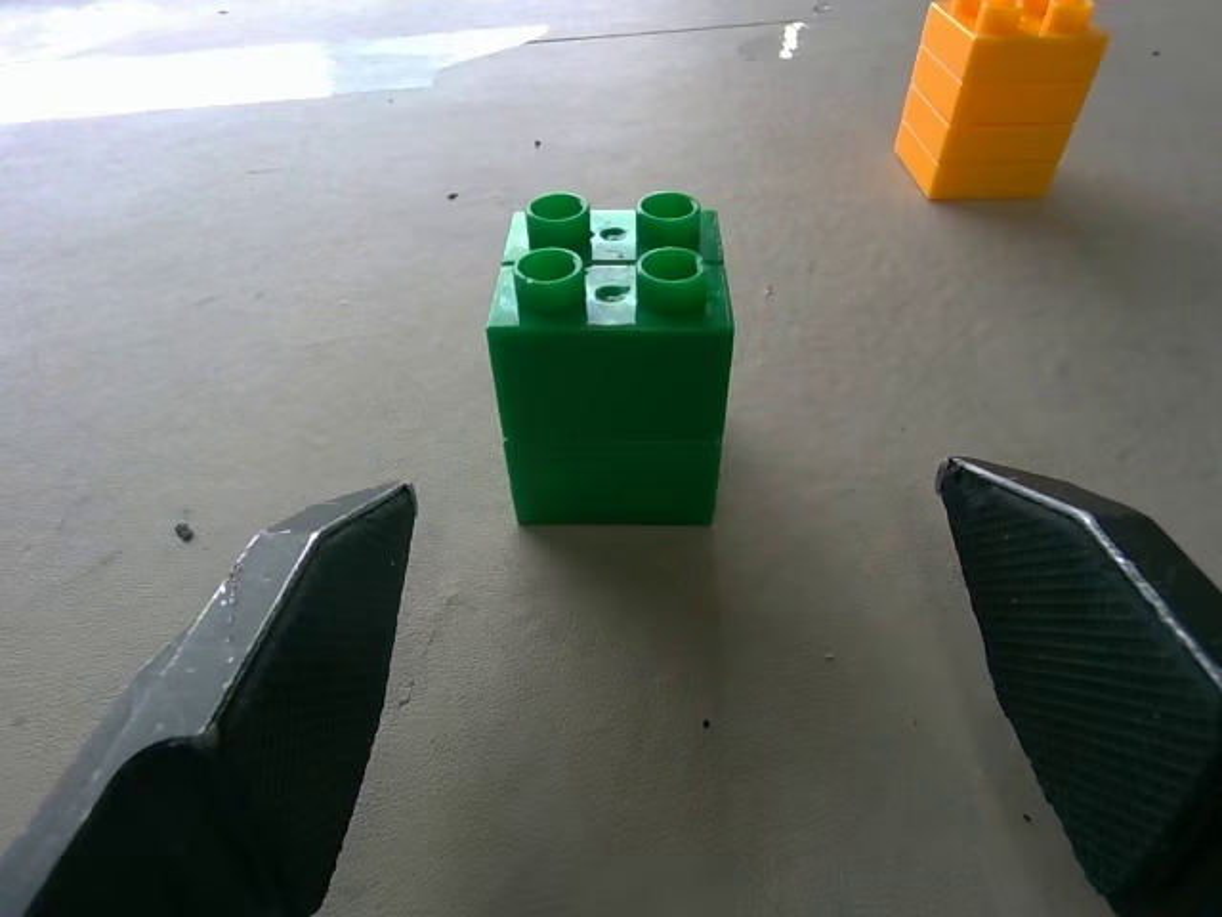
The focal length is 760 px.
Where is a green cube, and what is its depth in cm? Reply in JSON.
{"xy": [611, 363], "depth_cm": 10.2}
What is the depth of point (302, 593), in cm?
6.8
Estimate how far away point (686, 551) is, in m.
0.120
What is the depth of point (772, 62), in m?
0.276
